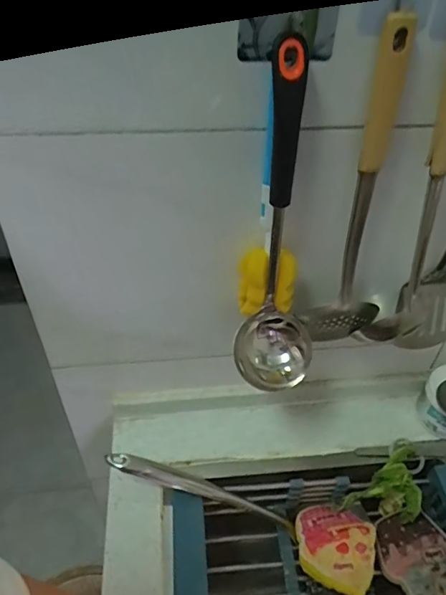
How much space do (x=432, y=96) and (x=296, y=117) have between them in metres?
0.125

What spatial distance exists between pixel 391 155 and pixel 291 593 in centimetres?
51.6

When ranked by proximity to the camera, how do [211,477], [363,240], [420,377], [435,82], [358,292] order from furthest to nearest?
[420,377]
[211,477]
[358,292]
[363,240]
[435,82]

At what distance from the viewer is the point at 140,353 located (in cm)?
60.8

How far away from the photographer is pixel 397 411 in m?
0.683

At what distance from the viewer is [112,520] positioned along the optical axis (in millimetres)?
568

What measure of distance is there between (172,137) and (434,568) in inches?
22.93

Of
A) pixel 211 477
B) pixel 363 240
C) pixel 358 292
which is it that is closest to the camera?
pixel 363 240

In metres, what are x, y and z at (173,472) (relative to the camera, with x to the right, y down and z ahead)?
(-0.062, 0.219, 0.594)

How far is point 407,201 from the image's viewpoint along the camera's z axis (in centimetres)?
48.7

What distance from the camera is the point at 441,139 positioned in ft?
1.287

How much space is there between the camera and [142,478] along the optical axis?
58.6 centimetres

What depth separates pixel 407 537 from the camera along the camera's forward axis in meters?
0.607

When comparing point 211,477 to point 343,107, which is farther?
point 211,477

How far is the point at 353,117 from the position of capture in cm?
42.6

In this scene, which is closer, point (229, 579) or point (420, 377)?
point (229, 579)

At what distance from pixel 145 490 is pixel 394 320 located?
0.357 metres

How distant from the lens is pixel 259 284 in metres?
0.483

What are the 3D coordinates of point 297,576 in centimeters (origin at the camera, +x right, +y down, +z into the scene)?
(9.5, 35.3, 60.2)

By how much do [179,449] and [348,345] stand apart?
0.266m

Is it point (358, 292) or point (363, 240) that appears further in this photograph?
point (358, 292)

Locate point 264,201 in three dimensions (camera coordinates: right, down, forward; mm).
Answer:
(38, -89, 441)

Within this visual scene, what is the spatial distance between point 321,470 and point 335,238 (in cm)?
30.9
